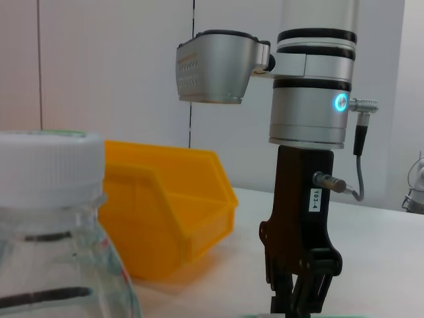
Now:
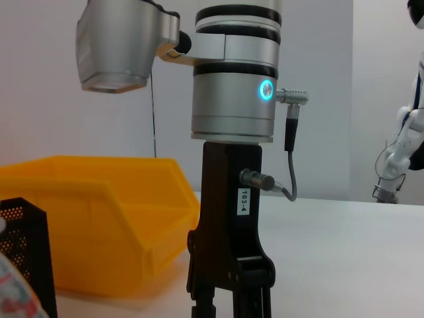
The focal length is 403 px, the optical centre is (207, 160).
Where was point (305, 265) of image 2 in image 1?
hidden
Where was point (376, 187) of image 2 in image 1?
[406, 197]
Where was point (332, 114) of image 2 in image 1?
[373, 120]
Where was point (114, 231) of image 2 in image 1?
[156, 216]
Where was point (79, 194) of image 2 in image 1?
[126, 178]
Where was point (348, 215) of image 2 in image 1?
[382, 223]
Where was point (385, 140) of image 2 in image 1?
[419, 151]
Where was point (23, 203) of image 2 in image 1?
hidden
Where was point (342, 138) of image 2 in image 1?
[381, 145]
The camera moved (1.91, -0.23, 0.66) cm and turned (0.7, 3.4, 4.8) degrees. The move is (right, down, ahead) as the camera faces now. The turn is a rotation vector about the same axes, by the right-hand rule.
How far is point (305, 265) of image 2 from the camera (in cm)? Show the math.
Same point in image 1: hidden, so can't triangulate
Estimated depth ~ 46.6 cm
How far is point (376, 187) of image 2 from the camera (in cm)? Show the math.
Same point in image 1: (406, 197)
Lens distortion: small
Corrected for the turn = (406, 197) rotated by (-0.7, -3.4, -4.8) degrees = (380, 186)
Parallax in x = 380 - 376 = 4 px, too small to triangulate
Estimated depth ~ 192.8 cm
